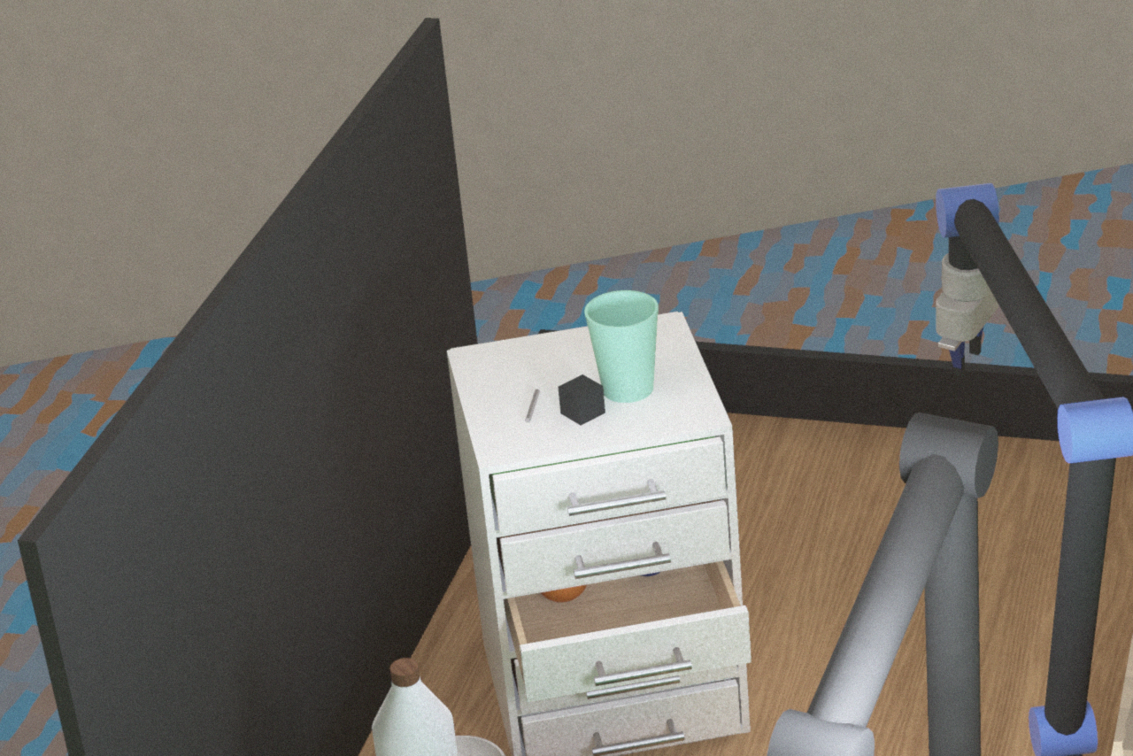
Depth of the block at pixel (581, 399) from the viewer? Round it. Approximately 2.9 m.
how far the point at (342, 476) from the block at pixel (581, 399)
Round it. Approximately 0.5 m.
I'm checking: the cup at pixel (624, 343) further than 1 m from the camera? Yes.
Does the point at (619, 139) lie farther from the camera than the point at (539, 740)? Yes.
Identify the one closer to the camera: the point at (342, 476) or the point at (603, 489). The point at (603, 489).
Answer this for the image: the point at (973, 551) closer to the camera than the point at (254, 752)? Yes.
how far between the cup at pixel (624, 343) and the point at (254, 752)
Round it. Approximately 0.7 m.
How far off is the point at (335, 657) from whoever took this picture? Round it. Approximately 3.4 m.
